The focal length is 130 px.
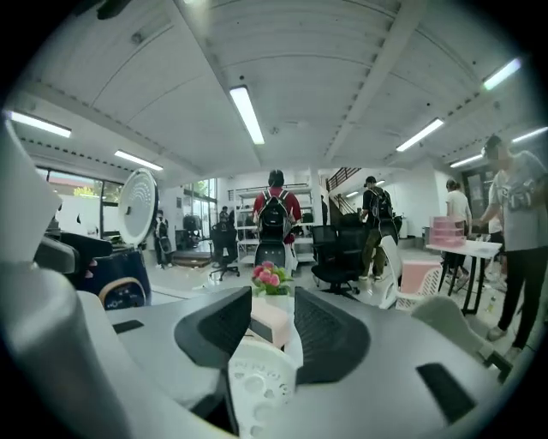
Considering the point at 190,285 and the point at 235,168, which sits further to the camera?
the point at 235,168

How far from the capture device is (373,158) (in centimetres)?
302.4

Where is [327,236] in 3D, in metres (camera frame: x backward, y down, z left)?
(-2.215, 0.224, -0.956)

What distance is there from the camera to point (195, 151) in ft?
8.129

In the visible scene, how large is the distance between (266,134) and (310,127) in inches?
34.24

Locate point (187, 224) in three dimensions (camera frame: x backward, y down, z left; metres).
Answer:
(-4.171, 0.014, 3.140)

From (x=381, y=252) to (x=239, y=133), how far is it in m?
3.322

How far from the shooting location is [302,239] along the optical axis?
121.65 inches

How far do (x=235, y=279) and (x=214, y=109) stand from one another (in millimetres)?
2981

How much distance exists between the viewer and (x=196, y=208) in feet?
13.930

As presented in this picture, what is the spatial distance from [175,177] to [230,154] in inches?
82.03

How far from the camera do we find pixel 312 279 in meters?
2.132

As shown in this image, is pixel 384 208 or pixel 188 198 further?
pixel 188 198

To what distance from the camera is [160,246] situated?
104.86 inches

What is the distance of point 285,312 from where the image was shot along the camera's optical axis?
246 millimetres

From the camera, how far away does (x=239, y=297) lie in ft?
0.285

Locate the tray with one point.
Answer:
[262,377]
